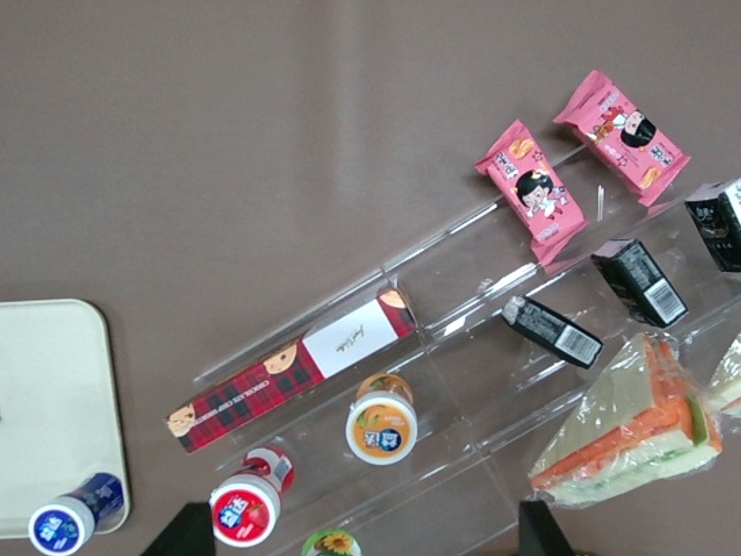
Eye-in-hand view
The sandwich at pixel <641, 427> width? 3.5 in.
